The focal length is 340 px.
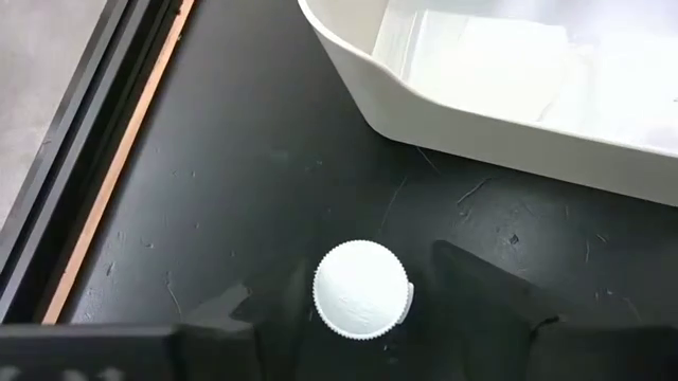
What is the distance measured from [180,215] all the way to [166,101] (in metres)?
0.066

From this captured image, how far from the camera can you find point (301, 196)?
0.559 feet

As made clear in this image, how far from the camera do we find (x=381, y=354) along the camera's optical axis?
0.148 metres

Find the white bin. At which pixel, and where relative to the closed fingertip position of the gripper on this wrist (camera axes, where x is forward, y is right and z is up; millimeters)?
[498,101], offset (48, 62, 62)

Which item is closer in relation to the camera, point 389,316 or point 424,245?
point 389,316

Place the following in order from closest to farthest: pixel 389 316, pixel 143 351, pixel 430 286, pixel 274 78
pixel 143 351 → pixel 389 316 → pixel 430 286 → pixel 274 78

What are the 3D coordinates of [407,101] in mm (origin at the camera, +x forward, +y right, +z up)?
(107, 20, 29)

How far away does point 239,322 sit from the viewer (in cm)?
5.7

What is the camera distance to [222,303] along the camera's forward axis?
6.5 cm

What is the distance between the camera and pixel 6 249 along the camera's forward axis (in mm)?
172

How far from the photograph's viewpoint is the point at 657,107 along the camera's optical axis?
0.472ft

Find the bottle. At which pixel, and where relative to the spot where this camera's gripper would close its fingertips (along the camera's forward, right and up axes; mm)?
(361, 288), offset (1, -4, -12)

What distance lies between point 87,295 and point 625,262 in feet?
0.842

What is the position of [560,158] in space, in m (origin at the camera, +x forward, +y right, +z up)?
(0.116, 0.075, 0.012)

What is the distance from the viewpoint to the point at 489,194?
15.3 cm

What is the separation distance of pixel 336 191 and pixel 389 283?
66mm

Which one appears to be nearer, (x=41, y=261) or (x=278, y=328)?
(x=278, y=328)

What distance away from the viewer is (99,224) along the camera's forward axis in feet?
0.606

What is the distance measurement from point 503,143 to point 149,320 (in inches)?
7.13
